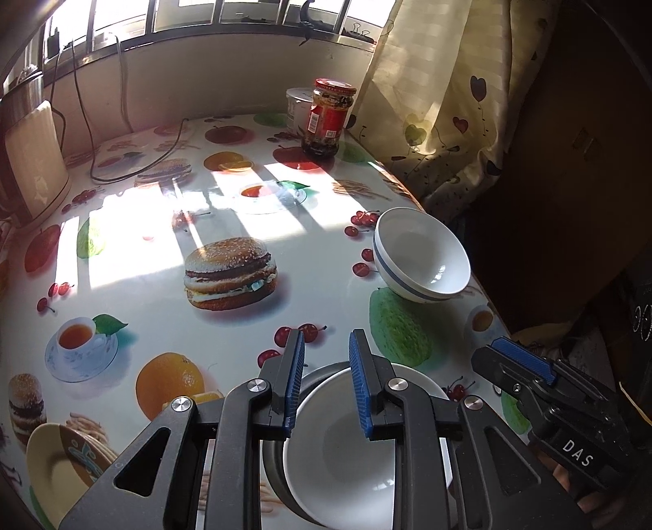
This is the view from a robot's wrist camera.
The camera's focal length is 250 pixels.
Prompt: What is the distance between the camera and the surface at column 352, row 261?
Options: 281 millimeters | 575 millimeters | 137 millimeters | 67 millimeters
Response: 281 millimeters

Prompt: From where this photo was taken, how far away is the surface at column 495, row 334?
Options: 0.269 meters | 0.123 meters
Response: 0.269 meters

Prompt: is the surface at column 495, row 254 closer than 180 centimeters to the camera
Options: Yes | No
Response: Yes

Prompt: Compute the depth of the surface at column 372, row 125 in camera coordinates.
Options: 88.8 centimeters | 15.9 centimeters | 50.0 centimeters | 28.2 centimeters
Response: 50.0 centimeters

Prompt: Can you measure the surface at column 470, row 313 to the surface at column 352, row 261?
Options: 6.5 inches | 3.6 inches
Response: 6.5 inches

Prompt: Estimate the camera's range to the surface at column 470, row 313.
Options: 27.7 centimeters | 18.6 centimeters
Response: 27.7 centimeters

